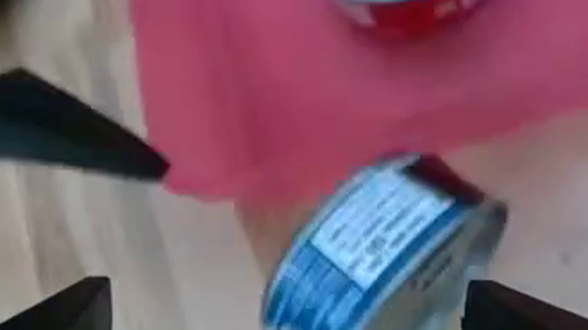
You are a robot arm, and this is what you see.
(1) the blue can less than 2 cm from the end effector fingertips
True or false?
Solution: false
